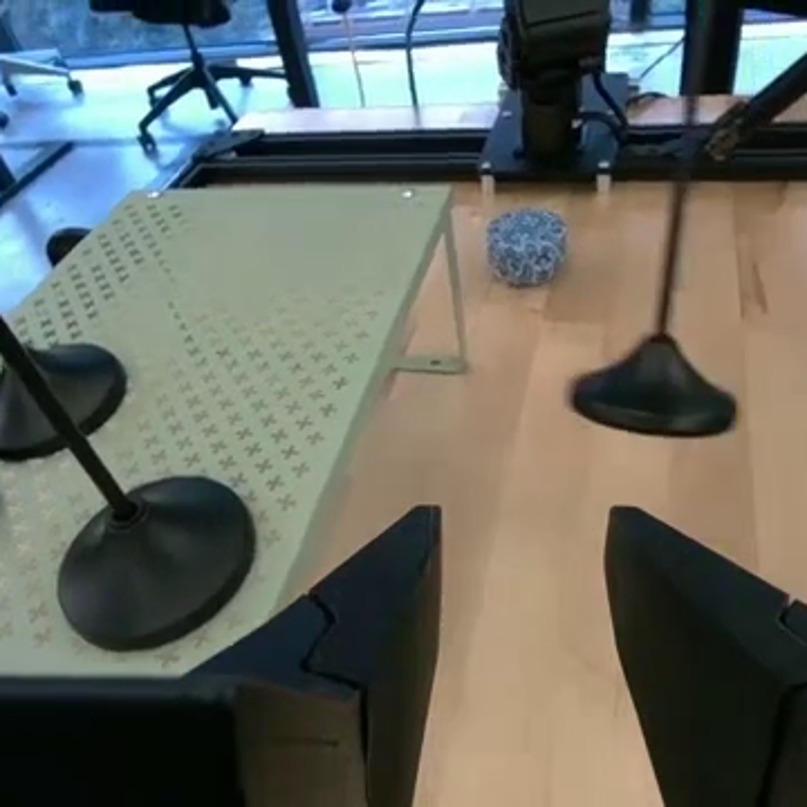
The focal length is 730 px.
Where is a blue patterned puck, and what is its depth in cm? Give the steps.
Location: (525, 232)
Edges: (489, 247), (566, 247)
Span in pixels = 566 − 489 = 77 px
Physical span ≈ 5.9 cm
Depth = focal length × physical span ÷ span in pixels = 730 × 5.9 ÷ 77 = 55.9 cm
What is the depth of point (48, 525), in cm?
28.0
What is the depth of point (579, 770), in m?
0.325
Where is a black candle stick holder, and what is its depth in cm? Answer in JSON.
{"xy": [162, 552], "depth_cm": 24.2}
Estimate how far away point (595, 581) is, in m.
0.390
